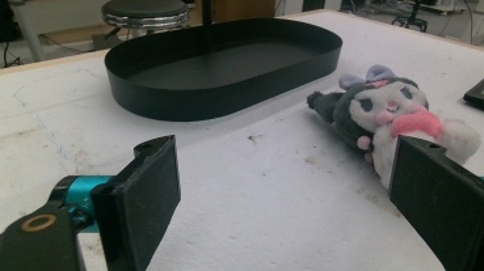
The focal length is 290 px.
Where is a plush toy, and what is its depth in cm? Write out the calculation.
Pixel: (378, 111)
Edges: (362, 151), (424, 94)
Apparent size = √((424 − 362)² + (151 − 94)²) = 84 px
Real size ≈ 6.0 cm
Distance = focal length × real size ÷ apparent size = 290 × 6.0 ÷ 84 = 20.7 cm
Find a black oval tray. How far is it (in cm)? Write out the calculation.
Pixel: (181, 80)
Edges: (111, 87), (338, 52)
Apparent size = √((338 − 111)² + (87 − 52)²) = 230 px
Real size ≈ 24.7 cm
Distance = focal length × real size ÷ apparent size = 290 × 24.7 ÷ 230 = 31.1 cm
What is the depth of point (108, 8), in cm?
100.8
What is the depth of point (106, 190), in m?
0.068
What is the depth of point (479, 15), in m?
2.069
